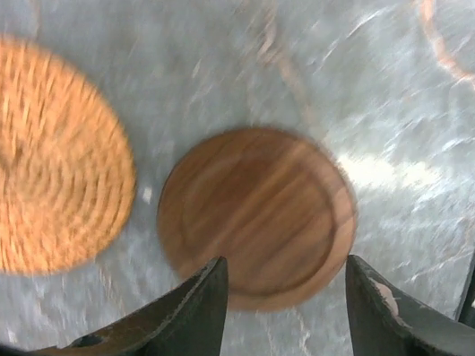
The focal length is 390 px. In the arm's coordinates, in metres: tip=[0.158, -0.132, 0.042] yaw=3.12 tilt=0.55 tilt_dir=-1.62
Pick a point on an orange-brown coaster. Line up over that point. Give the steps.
Orange-brown coaster: at (256, 208)
Going straight down, the gripper lands at: (284, 233)
Offset right in the image ~ -0.012 m
Offset up in the image ~ 0.012 m
Image right, in the arm's axes = (cos(yaw), sin(yaw)) = (cos(3.12), sin(3.12)) = (-1.000, 0.022)
Image up, in the arm's axes = (-sin(yaw), cos(yaw)) = (-0.022, -1.000)
Move = offset right * image right + offset up * image up = -0.012 * (-1.000, 0.022) + 0.012 * (-0.022, -1.000) = (0.012, -0.012) m
New position = tip + move = (0.158, -0.132) + (0.012, -0.012) = (0.170, -0.144) m
Length of the move = sqrt(0.012**2 + (-0.012)**2) = 0.017 m
Lined up already (within 0.02 m)? 0.017 < 0.02, so yes
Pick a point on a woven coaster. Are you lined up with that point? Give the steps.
Woven coaster: at (21, 181)
Going straight down, the gripper lands at: (284, 233)
Offset right in the image ~ -0.112 m
Offset up in the image ~ 0.027 m
Image right, in the arm's axes = (cos(yaw), sin(yaw)) = (cos(3.12), sin(3.12)) = (-1.000, 0.022)
Image up, in the arm's axes = (-sin(yaw), cos(yaw)) = (-0.022, -1.000)
Move = offset right * image right + offset up * image up = -0.112 * (-1.000, 0.022) + 0.027 * (-0.022, -1.000) = (0.111, -0.029) m
New position = tip + move = (0.158, -0.132) + (0.111, -0.029) = (0.269, -0.161) m
Length of the move = sqrt(0.111**2 + (-0.029)**2) = 0.115 m
Lined up (within 0.02 m)? 0.115 >= 0.02, so no
